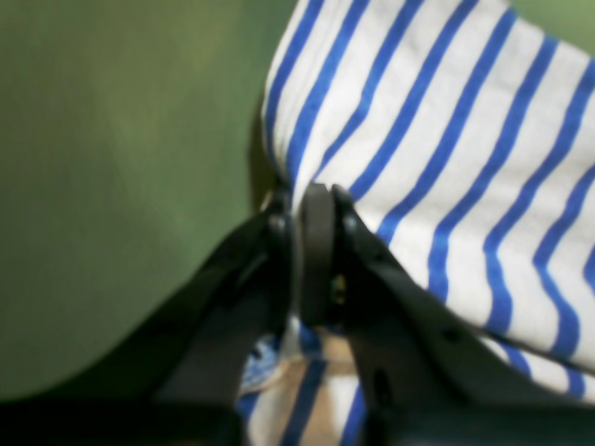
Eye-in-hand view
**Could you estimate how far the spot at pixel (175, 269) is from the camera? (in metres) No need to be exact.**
0.13

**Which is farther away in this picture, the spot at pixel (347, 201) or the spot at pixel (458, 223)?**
spot at pixel (458, 223)

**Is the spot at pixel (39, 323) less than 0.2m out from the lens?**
Yes

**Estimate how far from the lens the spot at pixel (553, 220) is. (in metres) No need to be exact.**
0.14

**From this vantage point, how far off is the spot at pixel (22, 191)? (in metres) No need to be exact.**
0.13

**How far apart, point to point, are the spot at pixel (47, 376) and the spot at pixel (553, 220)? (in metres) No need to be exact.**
0.21

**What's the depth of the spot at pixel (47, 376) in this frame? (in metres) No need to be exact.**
0.12

